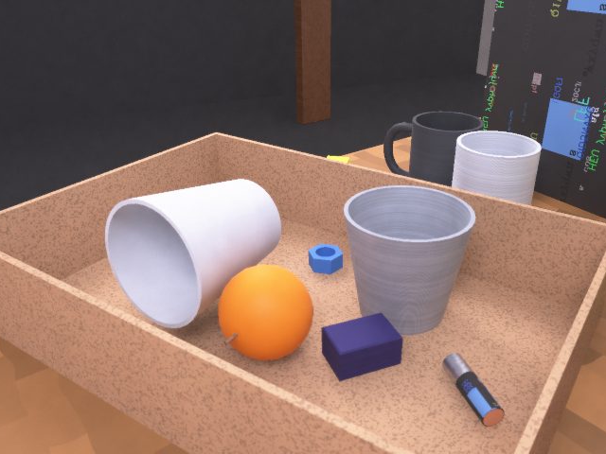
The z-distance from the camera to the nut @ 325,258 is 470 millimetres.
The z-distance from the camera to the spot at pixel 353,334 is 365 millimetres.
The z-distance from the camera to the spot at pixel 151,286 is 409 millimetres.
The z-distance from the camera to the cup @ 407,266 is 362 millimetres.
